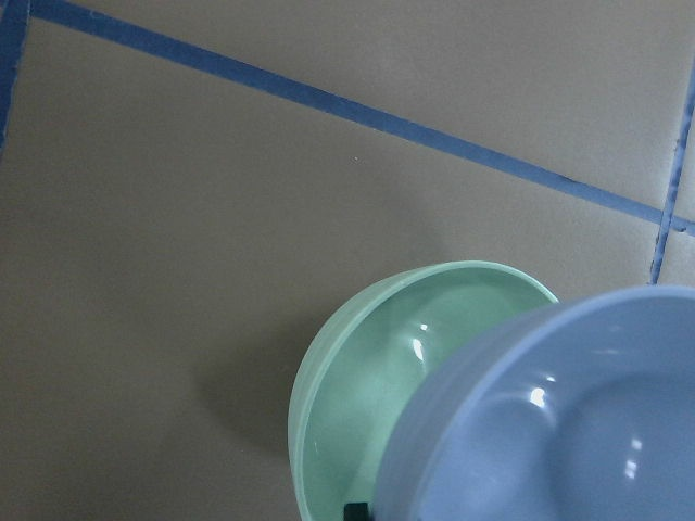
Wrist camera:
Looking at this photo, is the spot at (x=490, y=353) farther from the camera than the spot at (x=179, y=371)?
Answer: no
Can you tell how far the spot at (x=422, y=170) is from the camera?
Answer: approx. 0.269 m
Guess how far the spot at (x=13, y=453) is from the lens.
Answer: approx. 0.208 m
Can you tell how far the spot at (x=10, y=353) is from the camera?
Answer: approx. 0.204 m
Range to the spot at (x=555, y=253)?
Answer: approx. 0.310 m
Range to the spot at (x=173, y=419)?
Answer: approx. 0.231 m
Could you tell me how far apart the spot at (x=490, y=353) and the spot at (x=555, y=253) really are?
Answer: approx. 0.161 m
